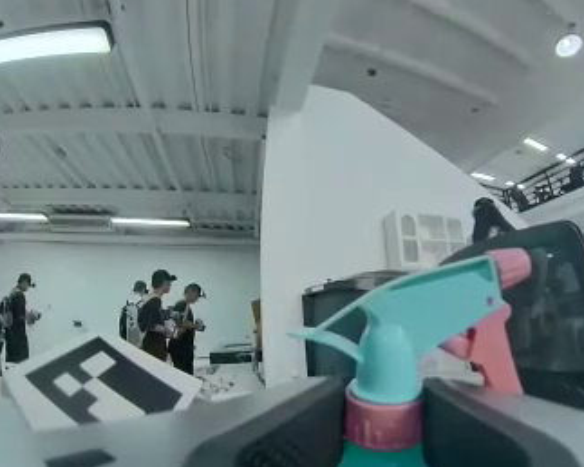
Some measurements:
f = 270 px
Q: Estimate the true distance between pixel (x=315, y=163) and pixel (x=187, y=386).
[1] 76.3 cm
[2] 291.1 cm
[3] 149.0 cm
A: [2] 291.1 cm
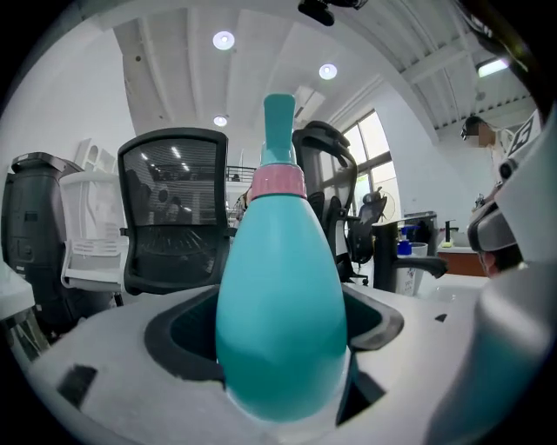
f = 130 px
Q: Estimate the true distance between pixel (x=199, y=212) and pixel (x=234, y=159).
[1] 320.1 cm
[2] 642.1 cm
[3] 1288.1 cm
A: [2] 642.1 cm
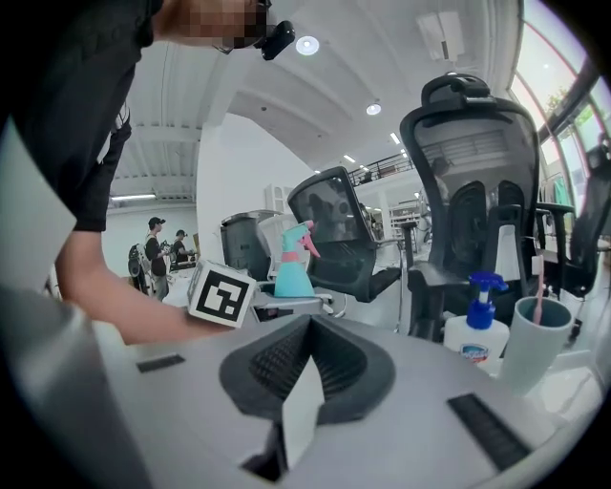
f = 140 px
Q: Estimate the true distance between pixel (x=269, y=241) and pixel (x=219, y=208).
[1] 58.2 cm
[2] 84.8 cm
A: [2] 84.8 cm
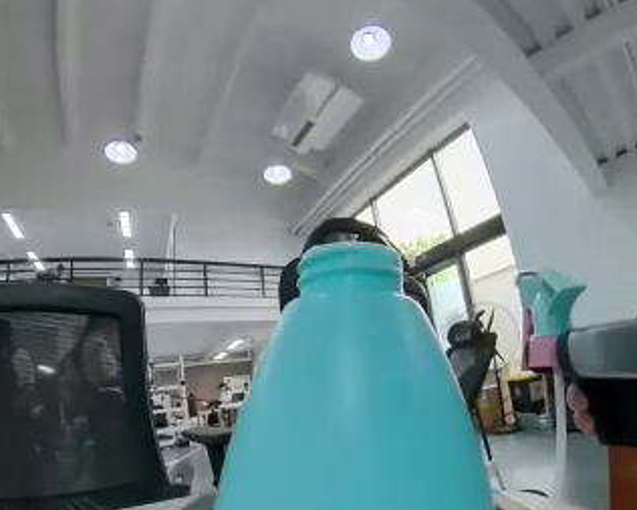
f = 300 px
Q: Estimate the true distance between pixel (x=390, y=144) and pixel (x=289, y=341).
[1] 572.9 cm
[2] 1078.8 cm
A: [1] 572.9 cm
